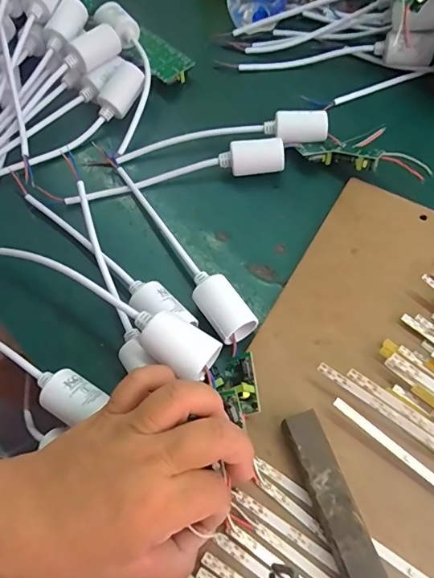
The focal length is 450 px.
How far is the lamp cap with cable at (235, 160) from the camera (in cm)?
36.9
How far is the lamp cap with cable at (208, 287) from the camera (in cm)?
33.8
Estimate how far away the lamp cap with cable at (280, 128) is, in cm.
38.2
